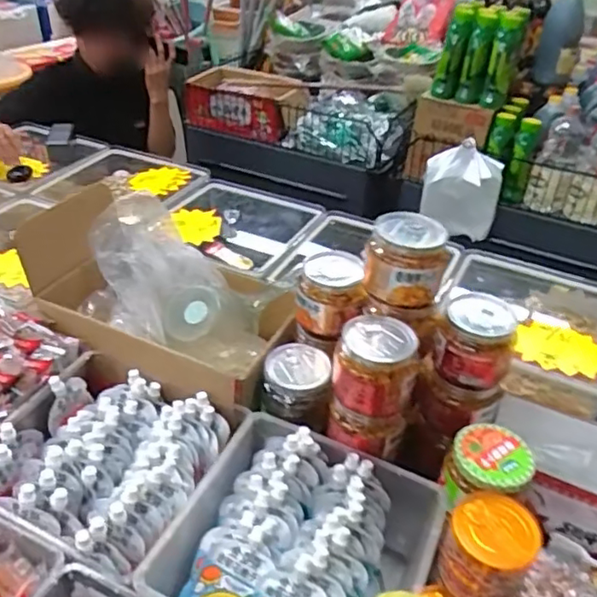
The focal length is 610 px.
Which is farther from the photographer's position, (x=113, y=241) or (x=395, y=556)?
(x=113, y=241)

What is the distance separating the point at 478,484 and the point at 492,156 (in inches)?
46.76

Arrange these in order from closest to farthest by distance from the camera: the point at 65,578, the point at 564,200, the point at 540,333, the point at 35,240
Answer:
the point at 65,578, the point at 540,333, the point at 35,240, the point at 564,200

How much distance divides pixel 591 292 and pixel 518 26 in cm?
92.8

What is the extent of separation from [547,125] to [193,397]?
1283 mm

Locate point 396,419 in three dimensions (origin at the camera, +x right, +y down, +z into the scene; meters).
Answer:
(0.134, 0.165, 0.833)

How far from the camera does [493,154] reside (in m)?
1.70

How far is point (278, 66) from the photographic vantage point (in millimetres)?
2306

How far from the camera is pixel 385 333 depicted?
2.674 ft

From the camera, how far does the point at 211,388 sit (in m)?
0.88

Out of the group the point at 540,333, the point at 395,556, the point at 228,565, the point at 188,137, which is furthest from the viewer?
the point at 188,137

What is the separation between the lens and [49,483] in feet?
2.54

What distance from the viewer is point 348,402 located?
2.651 feet

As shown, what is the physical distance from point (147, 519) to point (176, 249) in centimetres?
48.8

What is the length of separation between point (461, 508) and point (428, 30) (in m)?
2.20

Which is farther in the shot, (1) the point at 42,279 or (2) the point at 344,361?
(1) the point at 42,279

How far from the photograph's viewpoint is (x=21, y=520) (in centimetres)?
71.8

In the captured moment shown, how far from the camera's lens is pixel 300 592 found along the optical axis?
0.72m

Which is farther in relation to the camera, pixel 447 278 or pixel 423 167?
pixel 423 167

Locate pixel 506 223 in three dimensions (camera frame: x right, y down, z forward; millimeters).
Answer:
(589, -212, 1725)

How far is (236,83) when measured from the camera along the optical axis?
77.60 inches

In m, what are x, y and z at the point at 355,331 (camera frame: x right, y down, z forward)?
(0.076, 0.044, 0.810)

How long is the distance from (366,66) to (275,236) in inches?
47.37
